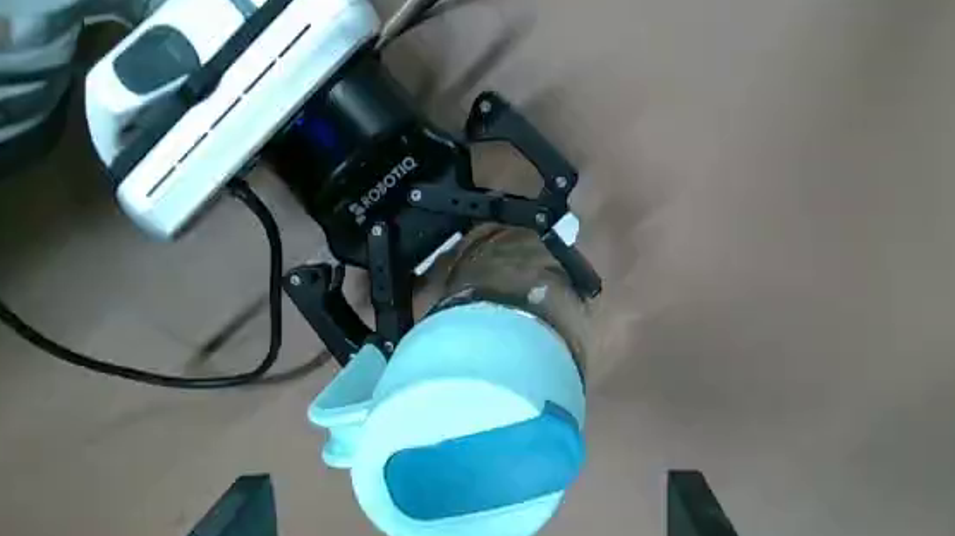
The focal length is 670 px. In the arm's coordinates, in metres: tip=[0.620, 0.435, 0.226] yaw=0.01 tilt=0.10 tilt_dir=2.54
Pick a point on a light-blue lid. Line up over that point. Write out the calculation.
Light-blue lid: at (468, 432)
Where the gripper would land: (487, 446)
Gap right in the image ~ -0.005 m
Gap up in the image ~ 0.004 m
Image right, in the arm's axes = (cos(yaw), sin(yaw)) = (cos(0.01), sin(0.01)) = (1.000, 0.010)
Image up, in the arm's axes = (-sin(yaw), cos(yaw)) = (-0.010, 1.000)
Move = gap right * image right + gap up * image up = -0.005 * (1.000, 0.010) + 0.004 * (-0.010, 1.000) = (-0.005, 0.004) m
New position = tip + move = (0.620, 0.435) + (-0.005, 0.004) = (0.615, 0.439) m
Distance to move = sqrt((-0.005)**2 + 0.004**2) = 0.006 m
Lined up before the move (within 0.02 m)? 0.006 < 0.02, so yes
